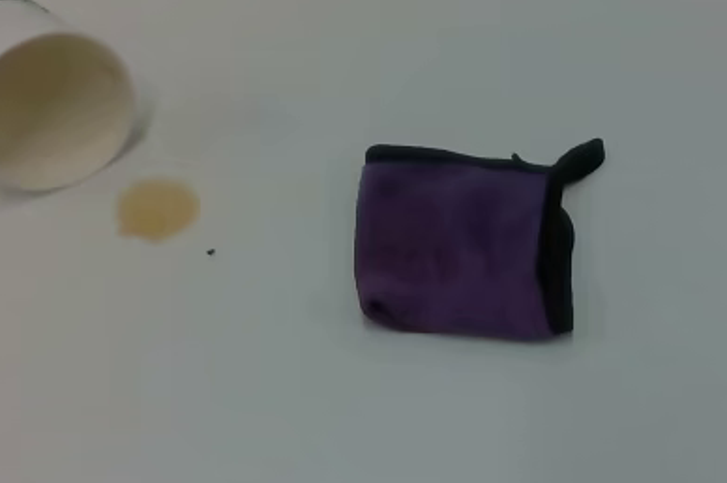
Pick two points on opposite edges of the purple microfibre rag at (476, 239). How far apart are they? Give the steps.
Real span ≈ 10.9 cm
Endpoints: (356, 239), (572, 239)
Apparent span = 572 - 356 = 216 px
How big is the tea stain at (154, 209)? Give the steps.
Real span ≈ 4.1 cm
Endpoints: (118, 209), (197, 209)
Apparent span = 197 - 118 = 79 px
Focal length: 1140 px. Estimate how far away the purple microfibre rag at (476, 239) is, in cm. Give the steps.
Distance from the camera = focal length × real span / apparent span = 1140 × 10.9 / 216 = 57.5 cm
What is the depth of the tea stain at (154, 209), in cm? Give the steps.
Distance from the camera = focal length × real span / apparent span = 1140 × 4.1 / 79 = 59.2 cm
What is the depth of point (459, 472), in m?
0.530
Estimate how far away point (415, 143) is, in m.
0.632
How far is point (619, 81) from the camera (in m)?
0.660
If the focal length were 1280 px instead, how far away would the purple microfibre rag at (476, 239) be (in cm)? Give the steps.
Distance from the camera = focal length × real span / apparent span = 1280 × 10.9 / 216 = 64.6 cm
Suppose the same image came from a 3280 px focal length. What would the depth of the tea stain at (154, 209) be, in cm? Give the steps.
Distance from the camera = focal length × real span / apparent span = 3280 × 4.1 / 79 = 170.2 cm
